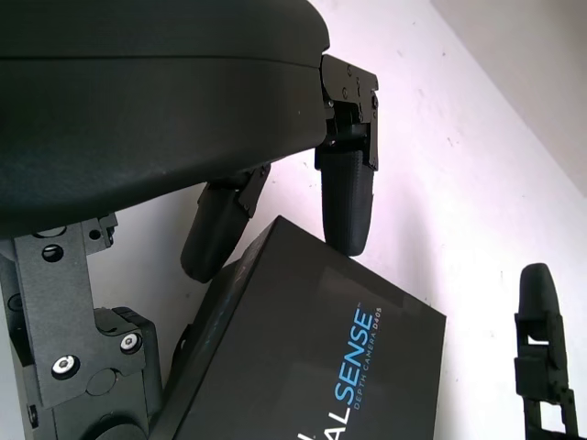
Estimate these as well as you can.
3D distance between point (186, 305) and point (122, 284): 32 mm.
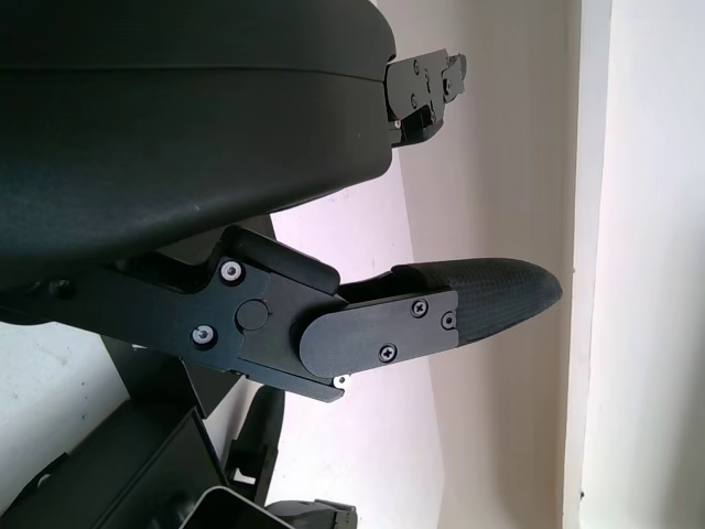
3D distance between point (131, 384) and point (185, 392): 23 mm.
